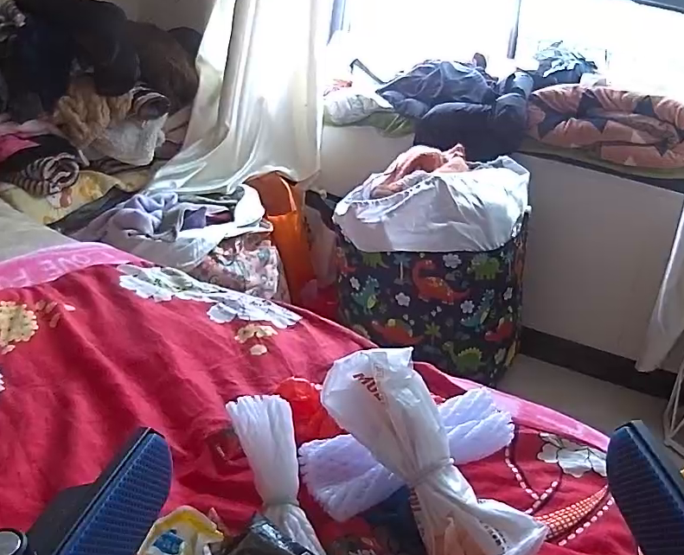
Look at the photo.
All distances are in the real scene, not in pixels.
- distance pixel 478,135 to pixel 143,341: 1.265m
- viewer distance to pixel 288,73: 1.795m
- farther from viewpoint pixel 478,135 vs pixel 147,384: Pixel 478,135
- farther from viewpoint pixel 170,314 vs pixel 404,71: Pixel 404,71
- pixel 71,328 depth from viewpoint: 0.517m
